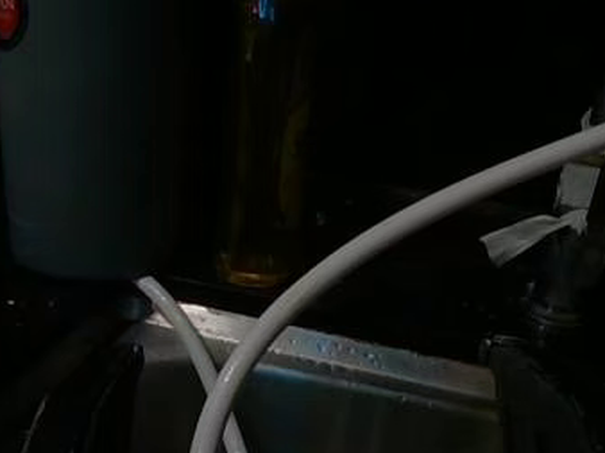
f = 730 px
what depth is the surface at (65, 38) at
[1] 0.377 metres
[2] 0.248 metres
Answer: 1
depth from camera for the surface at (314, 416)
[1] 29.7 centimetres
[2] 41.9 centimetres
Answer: 2
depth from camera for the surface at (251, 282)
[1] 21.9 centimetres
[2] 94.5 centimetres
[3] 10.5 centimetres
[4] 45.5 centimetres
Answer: 4
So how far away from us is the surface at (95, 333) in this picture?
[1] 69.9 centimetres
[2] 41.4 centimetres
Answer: 2
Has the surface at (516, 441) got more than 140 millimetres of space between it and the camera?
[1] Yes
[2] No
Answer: 2
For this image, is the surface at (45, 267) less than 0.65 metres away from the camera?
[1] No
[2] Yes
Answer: 2
